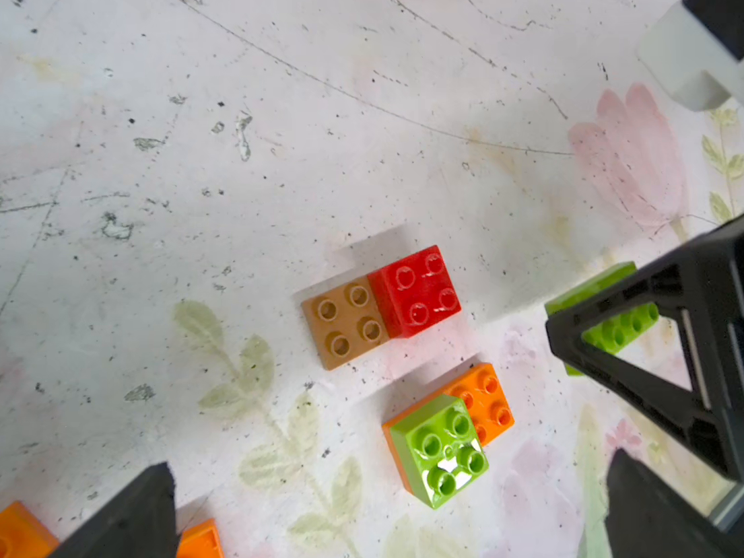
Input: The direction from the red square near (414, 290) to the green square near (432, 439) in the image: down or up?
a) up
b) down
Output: b)
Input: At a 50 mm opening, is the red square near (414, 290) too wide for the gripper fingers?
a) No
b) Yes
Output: a)
